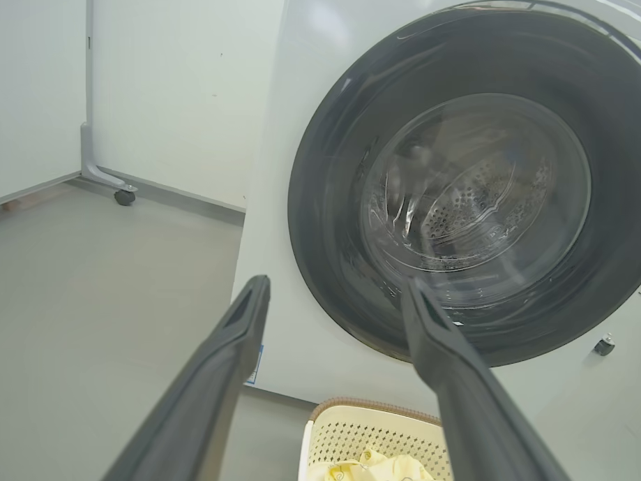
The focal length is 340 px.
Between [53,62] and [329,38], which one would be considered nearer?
[329,38]

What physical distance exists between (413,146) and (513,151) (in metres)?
0.131

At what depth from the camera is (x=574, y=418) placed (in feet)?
2.727

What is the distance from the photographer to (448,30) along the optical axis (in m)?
0.346

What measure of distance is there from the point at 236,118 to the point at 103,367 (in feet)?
2.554

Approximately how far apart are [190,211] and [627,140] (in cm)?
121.5

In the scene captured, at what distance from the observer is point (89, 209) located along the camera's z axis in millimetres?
1103

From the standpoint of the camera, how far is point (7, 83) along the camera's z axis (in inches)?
31.85

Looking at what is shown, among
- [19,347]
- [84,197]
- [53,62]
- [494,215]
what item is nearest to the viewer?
[494,215]

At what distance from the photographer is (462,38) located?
34.9cm

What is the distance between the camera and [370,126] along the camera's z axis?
40.7 centimetres

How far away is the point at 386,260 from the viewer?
0.516 metres

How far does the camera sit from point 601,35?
324 millimetres

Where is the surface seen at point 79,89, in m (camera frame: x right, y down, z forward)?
(-0.738, -0.461, 1.046)

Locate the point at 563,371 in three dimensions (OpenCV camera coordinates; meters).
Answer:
(0.412, 0.223, 0.560)

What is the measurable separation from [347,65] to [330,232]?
20.7 cm

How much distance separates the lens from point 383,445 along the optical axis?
56.6 cm

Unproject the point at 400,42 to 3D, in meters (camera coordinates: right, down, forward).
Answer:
(0.086, -0.211, 0.358)

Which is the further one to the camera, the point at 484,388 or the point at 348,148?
the point at 348,148

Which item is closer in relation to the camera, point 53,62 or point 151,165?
point 53,62

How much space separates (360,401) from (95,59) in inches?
47.95

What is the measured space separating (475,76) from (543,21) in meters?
0.080

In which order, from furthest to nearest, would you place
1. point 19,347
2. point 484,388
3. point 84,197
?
point 84,197, point 19,347, point 484,388
